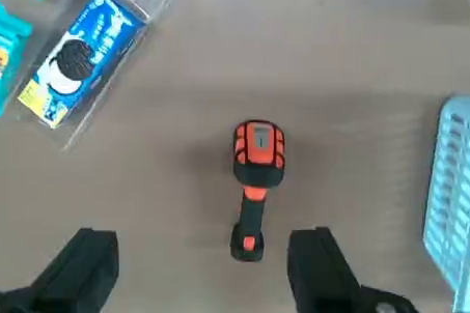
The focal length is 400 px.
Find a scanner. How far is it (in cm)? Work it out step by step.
Location: (254, 183)
Edges: (255, 260), (259, 121)
Span in the image = √((259 − 255)² + (260 − 121)²) = 139 px
Physical span ≈ 20.0 cm
Depth = focal length × physical span ÷ span in the image = 400 × 20.0 ÷ 139 = 57.6 cm
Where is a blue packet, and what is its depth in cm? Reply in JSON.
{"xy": [84, 59], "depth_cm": 49.5}
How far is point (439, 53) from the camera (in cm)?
57.5
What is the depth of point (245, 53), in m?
0.58
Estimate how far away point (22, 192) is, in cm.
62.8
